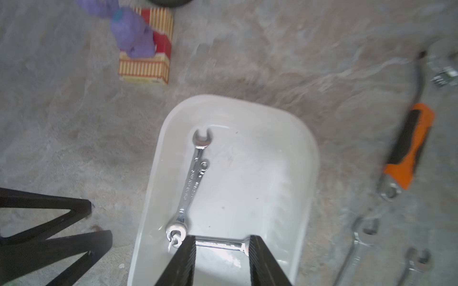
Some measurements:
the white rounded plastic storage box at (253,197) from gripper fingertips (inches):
5.4
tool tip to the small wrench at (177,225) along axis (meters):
0.097
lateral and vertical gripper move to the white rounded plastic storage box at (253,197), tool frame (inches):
right by 1.6 and down by 2.8
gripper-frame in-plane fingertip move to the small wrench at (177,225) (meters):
left by 0.069 and down by 0.110
